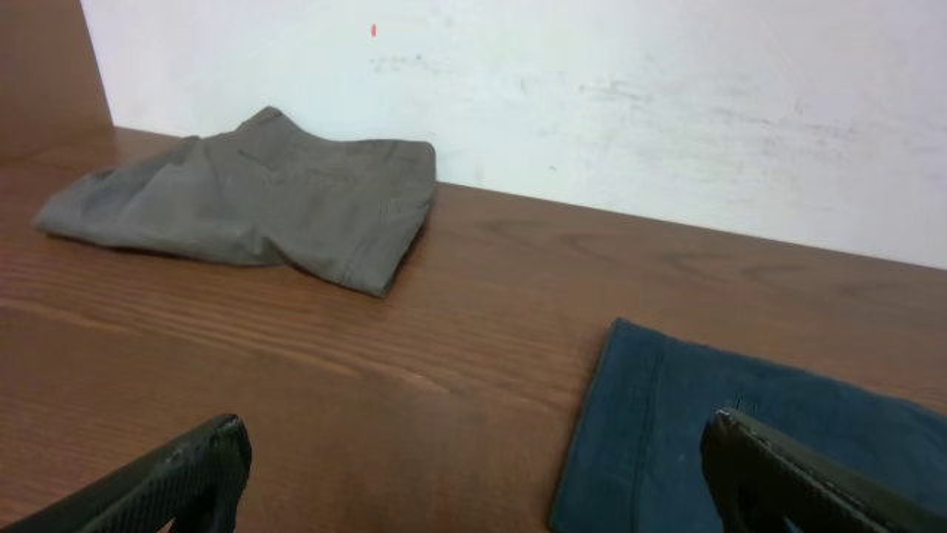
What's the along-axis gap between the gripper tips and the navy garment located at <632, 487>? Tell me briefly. 4.6 in ahead.
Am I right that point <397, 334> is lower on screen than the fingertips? No.
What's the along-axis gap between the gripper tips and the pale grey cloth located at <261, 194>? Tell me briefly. 14.8 in ahead.
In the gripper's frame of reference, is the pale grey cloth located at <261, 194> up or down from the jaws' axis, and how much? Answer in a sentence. It's 2.7 in down.
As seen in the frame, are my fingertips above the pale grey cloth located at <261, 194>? No.
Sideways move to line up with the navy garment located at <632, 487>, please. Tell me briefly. Probably 3.5 in right.
